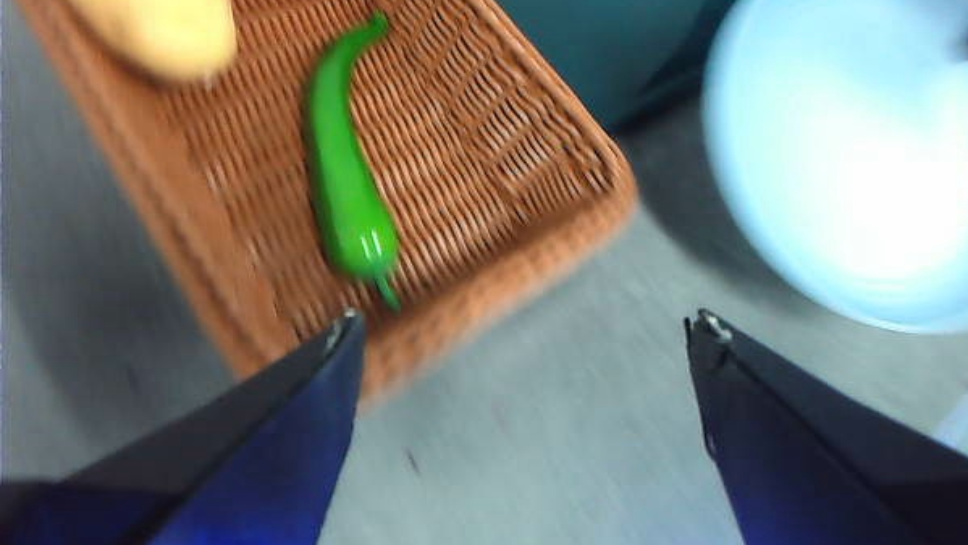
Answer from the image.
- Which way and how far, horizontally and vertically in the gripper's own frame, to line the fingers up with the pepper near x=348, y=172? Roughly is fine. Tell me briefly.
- The gripper should go 8 centimetres left and 4 centimetres down.
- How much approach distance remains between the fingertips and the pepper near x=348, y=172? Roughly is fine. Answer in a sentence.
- The axial distance from the jaws to the pepper near x=348, y=172 is 20 centimetres.
